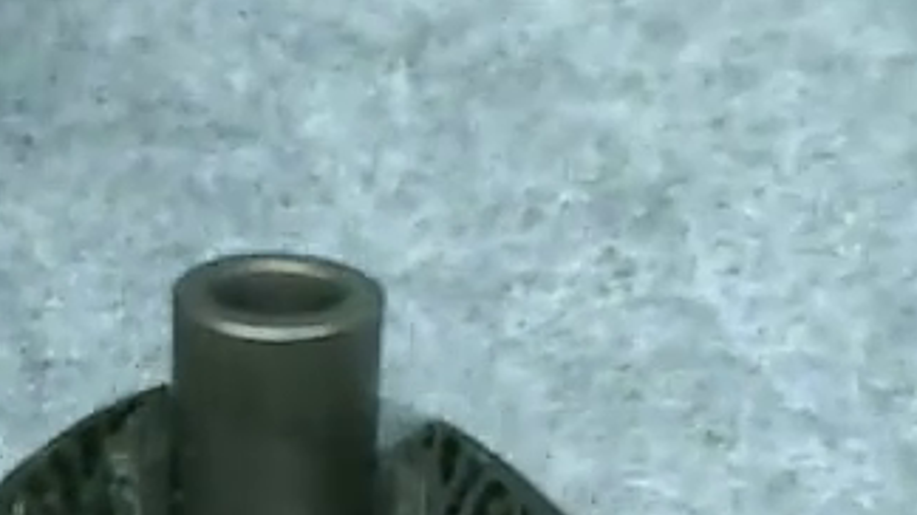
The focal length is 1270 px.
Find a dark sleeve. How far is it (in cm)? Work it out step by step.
Position in the image: (278, 360)
Edges: (174, 467), (374, 473)
Apparent span = √((374 - 174)² + (473 - 467)²) = 200 px
Real span ≈ 1.8 cm
Distance = focal length · real span / apparent span = 1270 · 1.8 / 200 = 11.4 cm
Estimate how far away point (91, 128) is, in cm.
13.9
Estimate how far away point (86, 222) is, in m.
0.141
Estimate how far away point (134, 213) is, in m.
0.140
